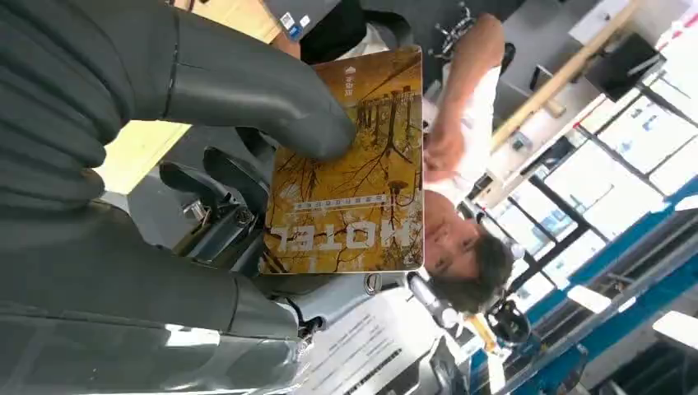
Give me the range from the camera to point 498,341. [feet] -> 6.1
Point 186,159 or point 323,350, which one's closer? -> point 186,159
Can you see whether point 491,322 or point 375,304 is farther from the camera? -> point 375,304
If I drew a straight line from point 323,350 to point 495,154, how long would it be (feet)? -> 20.3
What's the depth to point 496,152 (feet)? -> 8.7
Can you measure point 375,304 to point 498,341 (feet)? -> 18.3
